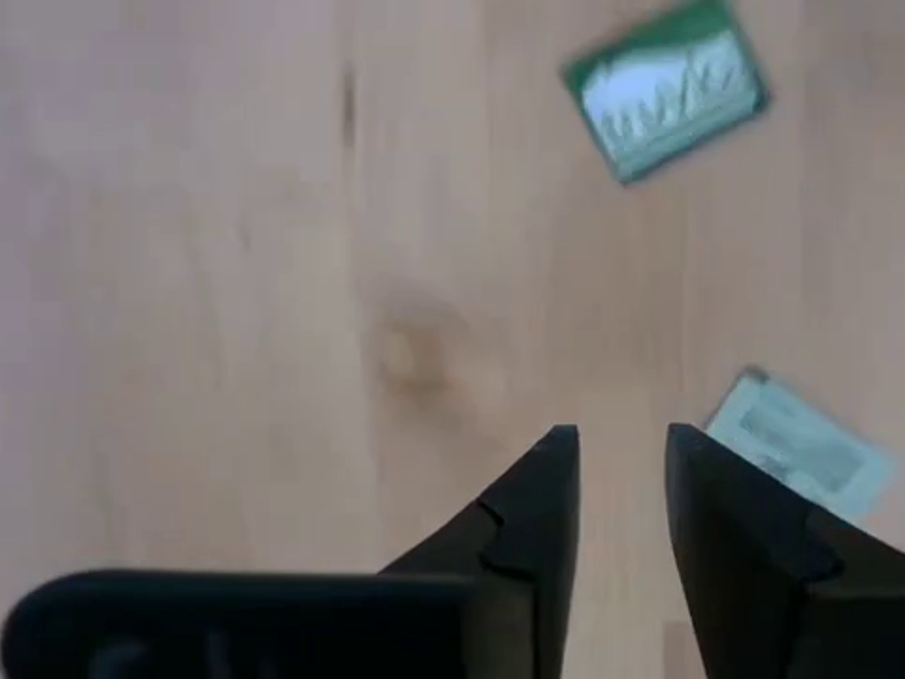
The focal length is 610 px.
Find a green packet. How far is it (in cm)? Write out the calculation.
Location: (664, 85)
Edge pixels: (588, 128), (747, 44)
Apparent span = sqrt((747 - 588)^2 + (128 - 44)^2) = 180 px
True span ≈ 5.2 cm
Distance from the camera = focal length * true span / apparent span = 610 * 5.2 / 180 = 17.6 cm
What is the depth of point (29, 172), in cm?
18.7
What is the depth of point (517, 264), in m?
0.190
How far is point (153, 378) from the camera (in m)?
0.197
